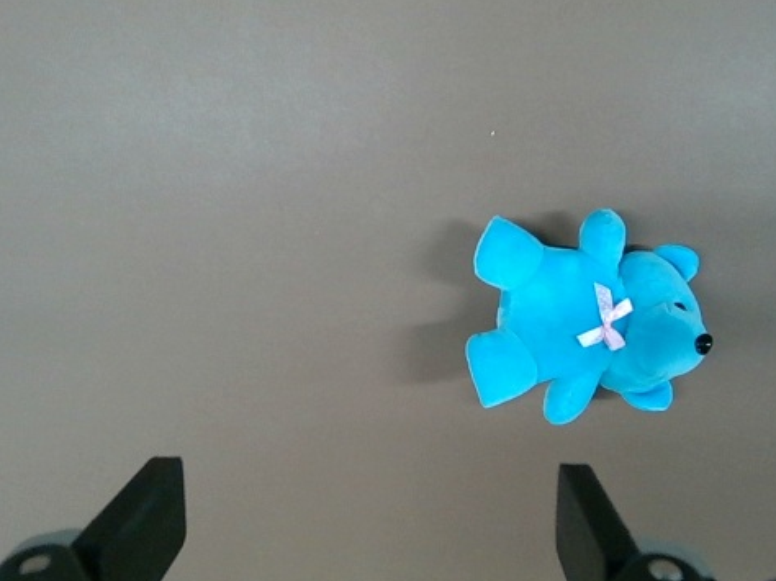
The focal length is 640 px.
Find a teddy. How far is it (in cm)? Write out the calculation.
Pixel: (600, 313)
Endpoints: (496, 322), (698, 307)
Span in pixels = sqrt((698 - 496)**2 + (322 - 307)**2) = 203 px
Real span ~ 16.6 cm
Distance from the camera = focal length * real span / span in pixels = 640 * 16.6 / 203 = 52.3 cm
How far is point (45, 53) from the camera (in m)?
0.527
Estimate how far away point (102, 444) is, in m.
0.588
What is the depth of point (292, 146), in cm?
53.2
